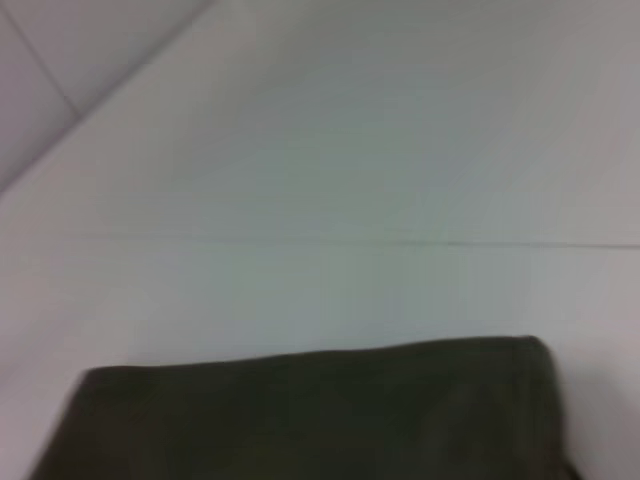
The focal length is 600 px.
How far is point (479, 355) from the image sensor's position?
11.33 inches

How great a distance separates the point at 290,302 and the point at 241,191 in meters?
0.16

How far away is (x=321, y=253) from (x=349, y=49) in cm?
33.0

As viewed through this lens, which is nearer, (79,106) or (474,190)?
(474,190)

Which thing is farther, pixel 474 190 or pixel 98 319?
pixel 98 319

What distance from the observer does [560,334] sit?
291 millimetres

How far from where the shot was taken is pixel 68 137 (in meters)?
0.80

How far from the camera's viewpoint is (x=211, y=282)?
433 millimetres

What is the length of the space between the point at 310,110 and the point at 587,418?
404mm

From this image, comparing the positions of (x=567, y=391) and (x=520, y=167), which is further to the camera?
(x=520, y=167)

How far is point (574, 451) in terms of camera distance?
0.25 m

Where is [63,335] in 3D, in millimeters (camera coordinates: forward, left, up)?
(457, 196, -70)

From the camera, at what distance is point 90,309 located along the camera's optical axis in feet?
1.54

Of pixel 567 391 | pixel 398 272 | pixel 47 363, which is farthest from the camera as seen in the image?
pixel 47 363

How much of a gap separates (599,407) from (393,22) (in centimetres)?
51.5

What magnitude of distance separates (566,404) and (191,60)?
722 mm

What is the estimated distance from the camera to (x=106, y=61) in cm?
87.7

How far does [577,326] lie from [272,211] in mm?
252

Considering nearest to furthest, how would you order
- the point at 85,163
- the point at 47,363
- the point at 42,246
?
the point at 47,363, the point at 42,246, the point at 85,163

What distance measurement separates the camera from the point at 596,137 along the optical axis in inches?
15.41

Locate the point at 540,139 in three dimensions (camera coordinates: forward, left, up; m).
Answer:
(0.412, -0.145, 0.069)

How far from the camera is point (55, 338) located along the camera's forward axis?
0.46 meters

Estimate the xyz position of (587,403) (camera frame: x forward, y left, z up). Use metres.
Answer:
(0.260, -0.111, -0.068)
